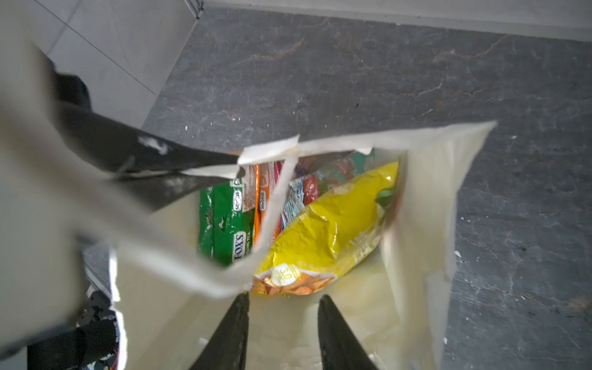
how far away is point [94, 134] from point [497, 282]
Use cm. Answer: Around 41.4 cm.
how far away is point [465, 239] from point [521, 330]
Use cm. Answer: Around 10.5 cm.
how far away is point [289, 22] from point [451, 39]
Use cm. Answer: Around 32.2 cm.
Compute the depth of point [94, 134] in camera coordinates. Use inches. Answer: Around 3.0 in.
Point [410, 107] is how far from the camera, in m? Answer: Around 0.349 m.
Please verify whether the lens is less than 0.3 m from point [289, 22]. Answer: No.
